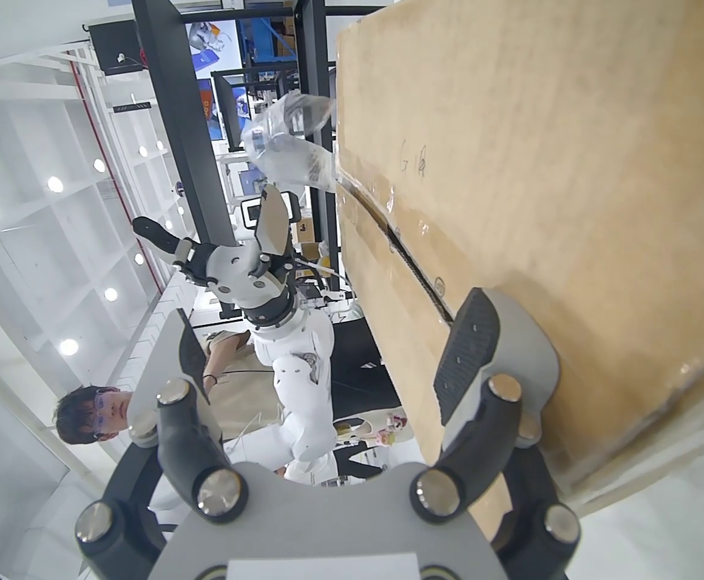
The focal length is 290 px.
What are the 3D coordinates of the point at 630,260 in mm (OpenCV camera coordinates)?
(60, -6, 61)

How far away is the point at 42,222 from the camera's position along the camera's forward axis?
3441 millimetres

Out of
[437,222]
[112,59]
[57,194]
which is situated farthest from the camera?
[57,194]

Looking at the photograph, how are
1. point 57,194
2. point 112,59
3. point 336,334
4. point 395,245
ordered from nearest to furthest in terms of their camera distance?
point 395,245
point 336,334
point 112,59
point 57,194

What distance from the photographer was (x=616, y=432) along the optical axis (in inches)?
2.72

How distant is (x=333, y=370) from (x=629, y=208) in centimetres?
95.6

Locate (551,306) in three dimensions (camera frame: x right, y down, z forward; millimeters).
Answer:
(56, 5, 83)

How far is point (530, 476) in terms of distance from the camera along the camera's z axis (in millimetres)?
76

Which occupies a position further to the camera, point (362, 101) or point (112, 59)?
point (112, 59)

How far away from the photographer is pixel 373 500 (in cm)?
5.9

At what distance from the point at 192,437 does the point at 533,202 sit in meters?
0.11

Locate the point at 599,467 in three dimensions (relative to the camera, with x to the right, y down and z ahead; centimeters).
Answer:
(6.5, 4.7, 7.6)

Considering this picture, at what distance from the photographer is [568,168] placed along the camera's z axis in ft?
0.23

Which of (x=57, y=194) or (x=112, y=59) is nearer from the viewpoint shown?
(x=112, y=59)

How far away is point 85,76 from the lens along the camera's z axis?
3.58 m

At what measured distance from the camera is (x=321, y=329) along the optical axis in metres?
0.40

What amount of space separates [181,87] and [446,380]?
84.8 cm

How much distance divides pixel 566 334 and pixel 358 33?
0.700ft

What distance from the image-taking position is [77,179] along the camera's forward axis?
155.08 inches

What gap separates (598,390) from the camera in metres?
0.07

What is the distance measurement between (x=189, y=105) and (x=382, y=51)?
0.73 meters

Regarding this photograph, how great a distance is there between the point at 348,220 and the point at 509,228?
209 millimetres
